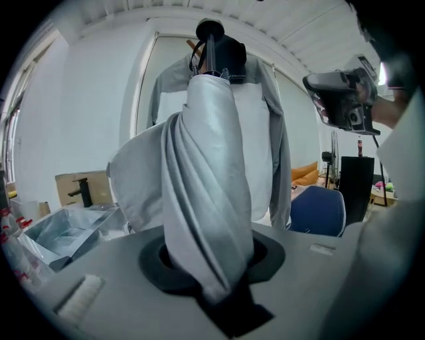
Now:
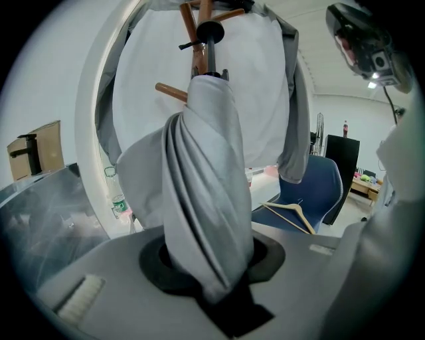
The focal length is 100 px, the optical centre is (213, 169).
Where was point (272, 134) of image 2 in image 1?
[256, 205]
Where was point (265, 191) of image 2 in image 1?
hidden
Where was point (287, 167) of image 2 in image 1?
[274, 219]
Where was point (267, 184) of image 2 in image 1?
hidden
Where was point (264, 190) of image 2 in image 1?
hidden
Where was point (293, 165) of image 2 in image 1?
[276, 219]
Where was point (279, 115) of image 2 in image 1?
[261, 193]
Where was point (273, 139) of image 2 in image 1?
[256, 207]
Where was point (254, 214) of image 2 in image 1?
hidden
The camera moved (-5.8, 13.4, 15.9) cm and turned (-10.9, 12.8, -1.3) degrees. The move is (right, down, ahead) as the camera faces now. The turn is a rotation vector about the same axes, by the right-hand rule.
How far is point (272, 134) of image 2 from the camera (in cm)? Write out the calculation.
Match in image 1: (256, 205)
Lens distortion: too large to triangulate
Estimated depth ≈ 18.6 cm
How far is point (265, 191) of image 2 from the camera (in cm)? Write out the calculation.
Match in image 1: hidden, so can't triangulate
Estimated depth ≈ 93.2 cm
